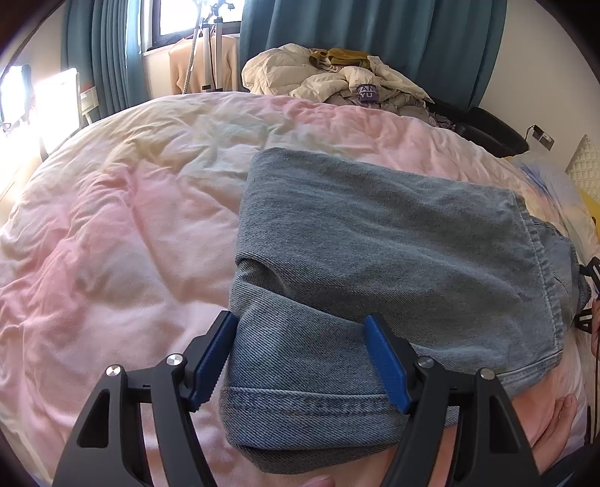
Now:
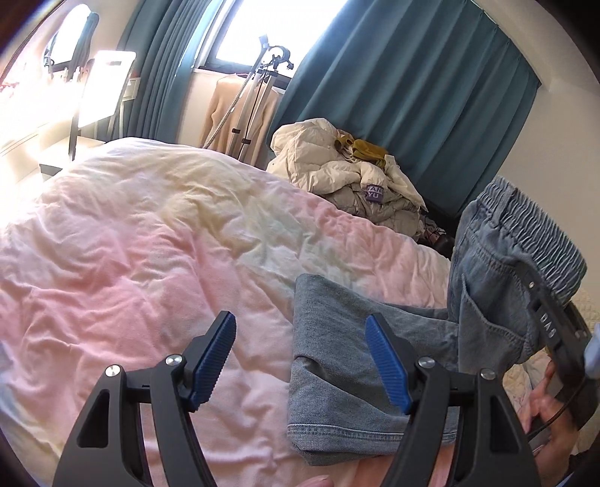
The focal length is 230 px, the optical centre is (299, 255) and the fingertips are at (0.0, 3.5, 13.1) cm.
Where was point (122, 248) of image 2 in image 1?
[64, 215]
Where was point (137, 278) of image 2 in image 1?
[71, 234]
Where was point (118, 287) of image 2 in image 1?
[54, 251]
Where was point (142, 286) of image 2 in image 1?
[73, 238]
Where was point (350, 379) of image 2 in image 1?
[337, 288]
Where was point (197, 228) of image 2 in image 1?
[135, 162]
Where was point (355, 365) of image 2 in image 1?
[347, 259]
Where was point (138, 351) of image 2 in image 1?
[54, 305]
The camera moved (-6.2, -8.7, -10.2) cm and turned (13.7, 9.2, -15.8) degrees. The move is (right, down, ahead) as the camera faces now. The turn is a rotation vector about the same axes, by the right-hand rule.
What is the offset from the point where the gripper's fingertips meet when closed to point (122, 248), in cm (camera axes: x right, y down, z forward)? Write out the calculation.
In image 1: (64, 215)
Lens distortion: too large to triangulate
Estimated depth ≈ 23.7 cm
Right of the camera ≈ -23.2 cm
Down from the camera ≈ -1.0 cm
From the fingertips = (right, down, depth) - fingertips = (-23.2, -1.0, 23.7) - (0.0, 3.5, 13.1) = (-23.2, -4.5, 10.6) cm
Between the fingers? no
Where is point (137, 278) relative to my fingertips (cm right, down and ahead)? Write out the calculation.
In image 1: (71, 234)
Lens distortion: too large to triangulate
Estimated depth ≈ 22.1 cm
Right of the camera ≈ -19.1 cm
Down from the camera ≈ 2.7 cm
From the fingertips = (right, down, depth) - fingertips = (-19.1, 2.7, 22.1) - (0.0, 3.5, 13.1) = (-19.1, -0.8, 9.0) cm
Between the fingers? no
